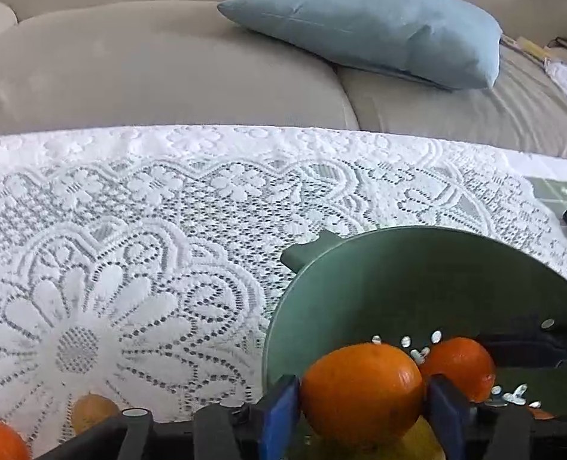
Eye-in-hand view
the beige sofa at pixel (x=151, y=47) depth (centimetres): 63
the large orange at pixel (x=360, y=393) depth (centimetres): 13
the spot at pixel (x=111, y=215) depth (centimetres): 35
